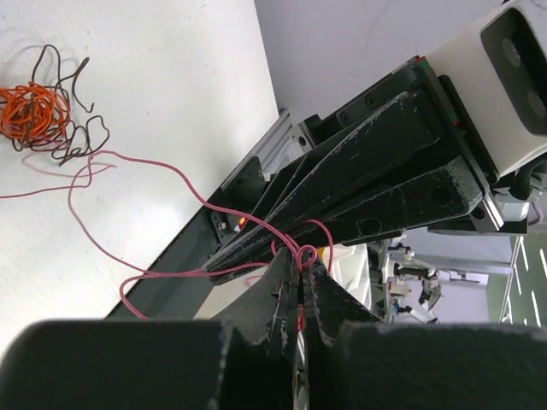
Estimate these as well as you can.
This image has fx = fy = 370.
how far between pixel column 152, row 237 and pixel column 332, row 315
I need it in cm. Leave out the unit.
45.8
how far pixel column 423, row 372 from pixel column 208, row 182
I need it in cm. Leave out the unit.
59.5
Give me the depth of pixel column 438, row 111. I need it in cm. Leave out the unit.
13.6
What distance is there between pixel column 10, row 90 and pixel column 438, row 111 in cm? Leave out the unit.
32.7
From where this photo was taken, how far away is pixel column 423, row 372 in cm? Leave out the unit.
2.9
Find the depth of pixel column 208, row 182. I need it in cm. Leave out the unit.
61.1
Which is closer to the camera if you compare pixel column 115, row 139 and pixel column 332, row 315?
pixel column 332, row 315
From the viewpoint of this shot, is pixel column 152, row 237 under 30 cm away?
No
